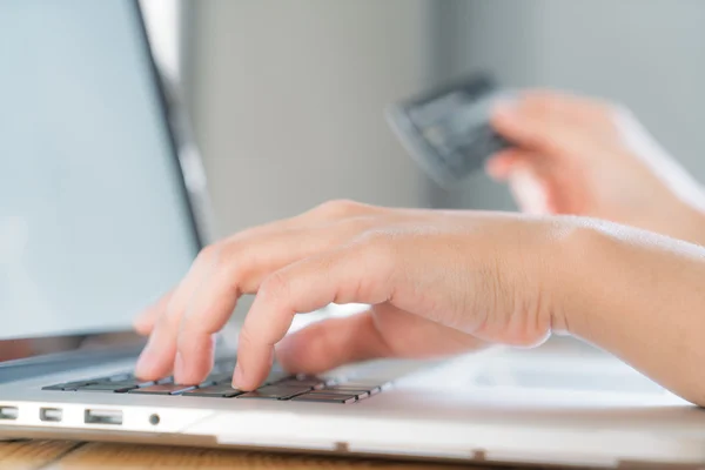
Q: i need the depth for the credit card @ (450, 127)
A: approx. 26.6 inches
